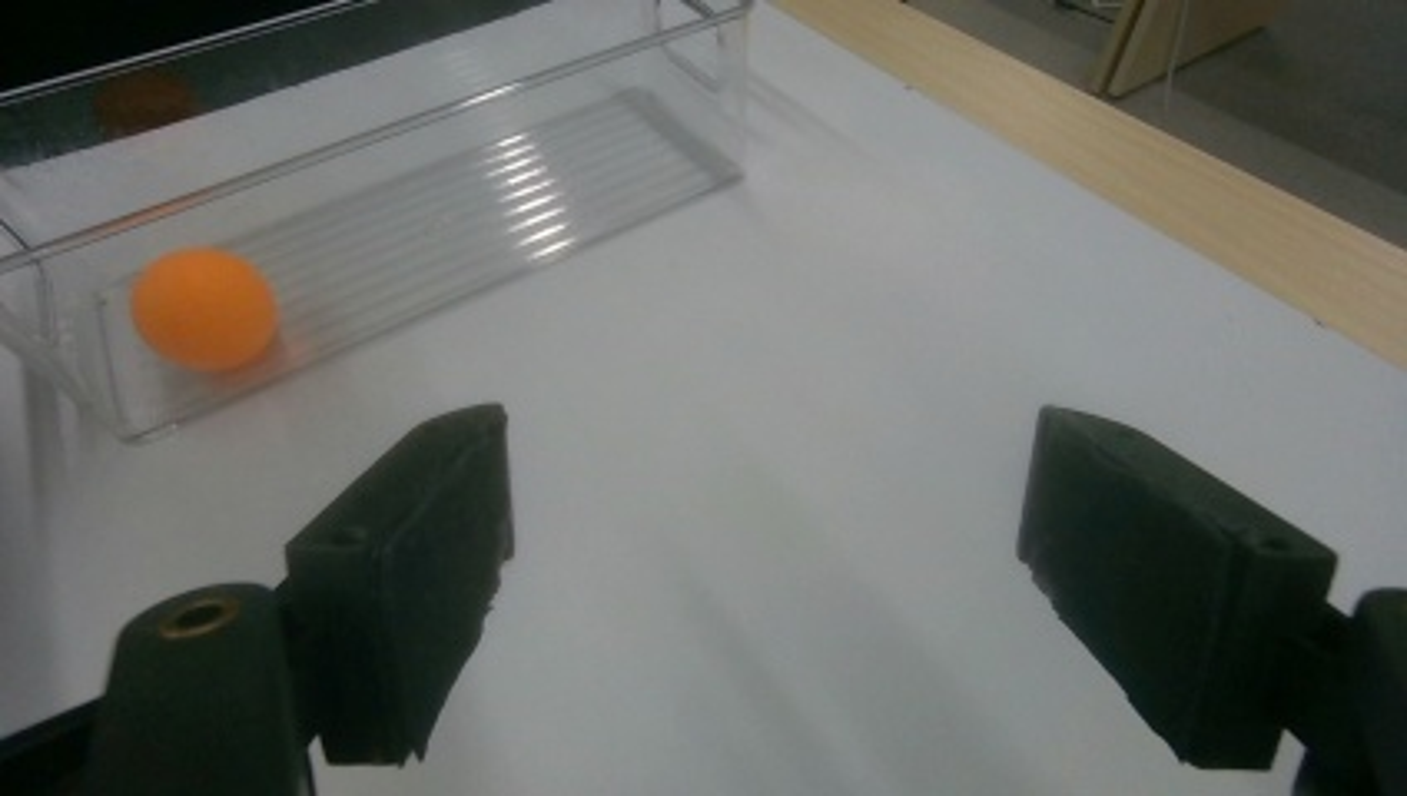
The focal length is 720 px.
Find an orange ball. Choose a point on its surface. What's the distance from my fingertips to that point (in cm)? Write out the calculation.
Where the fingertips would meet: at (759, 439), depth ≈ 11.2 cm
Orange ball: at (204, 310), depth ≈ 23.1 cm
Ahead = object depth - fingertip depth = 23.1 - 11.2 = 11.9 cm
Right of the fingertips ≈ -17.0 cm
Down from the fingertips ≈ -3.5 cm
Distance = sqrt(ahead^2 + right^2 + down^2) = sqrt(11.9^2 + (-17.0)^2 + (-3.5)^2) = 21.0 cm
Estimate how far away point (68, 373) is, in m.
0.21
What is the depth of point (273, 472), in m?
0.23
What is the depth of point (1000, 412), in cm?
23.2
